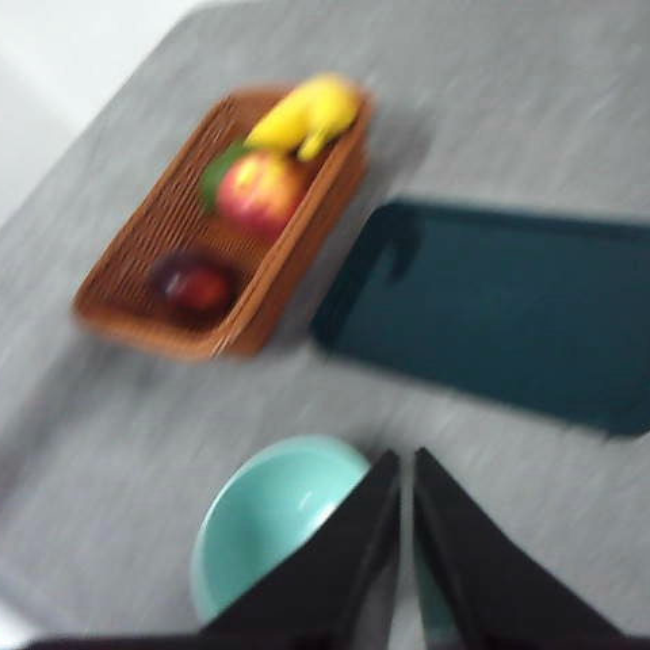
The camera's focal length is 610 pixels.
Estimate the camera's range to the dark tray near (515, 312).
433 mm
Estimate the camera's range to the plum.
500 mm
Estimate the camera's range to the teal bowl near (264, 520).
392 mm
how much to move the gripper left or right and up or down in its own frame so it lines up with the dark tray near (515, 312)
right: 79 mm and down: 77 mm
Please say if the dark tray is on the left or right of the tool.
right
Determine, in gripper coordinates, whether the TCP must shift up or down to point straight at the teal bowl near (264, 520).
down
